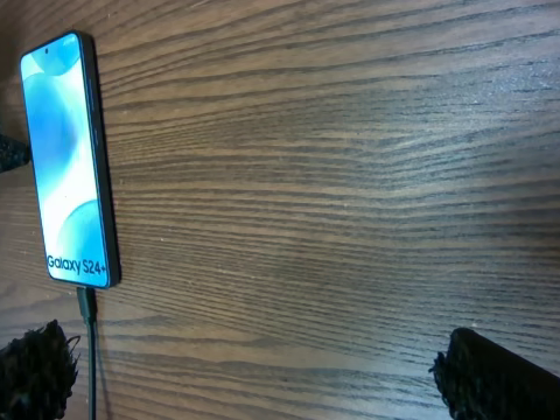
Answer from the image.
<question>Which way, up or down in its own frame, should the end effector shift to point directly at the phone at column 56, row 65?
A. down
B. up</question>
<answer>B</answer>
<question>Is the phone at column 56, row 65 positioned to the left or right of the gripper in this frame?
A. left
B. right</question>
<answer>A</answer>
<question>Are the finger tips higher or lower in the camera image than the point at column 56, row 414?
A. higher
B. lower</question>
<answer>A</answer>
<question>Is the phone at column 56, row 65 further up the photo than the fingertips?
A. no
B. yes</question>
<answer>B</answer>
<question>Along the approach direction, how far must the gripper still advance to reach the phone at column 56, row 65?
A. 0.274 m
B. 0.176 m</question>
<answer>B</answer>
